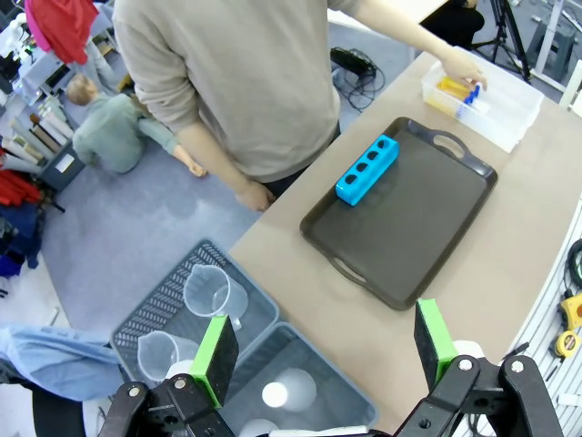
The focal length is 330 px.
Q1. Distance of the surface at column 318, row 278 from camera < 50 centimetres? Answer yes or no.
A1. no

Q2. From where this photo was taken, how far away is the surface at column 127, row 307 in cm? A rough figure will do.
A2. roughly 176 centimetres

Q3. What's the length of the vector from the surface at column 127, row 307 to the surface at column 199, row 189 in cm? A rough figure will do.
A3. roughly 85 centimetres

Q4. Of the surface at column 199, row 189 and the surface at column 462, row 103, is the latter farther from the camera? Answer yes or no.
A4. no

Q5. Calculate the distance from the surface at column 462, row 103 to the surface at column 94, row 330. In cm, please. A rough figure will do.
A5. roughly 219 centimetres

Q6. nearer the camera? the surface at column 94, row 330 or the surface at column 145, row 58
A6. the surface at column 145, row 58

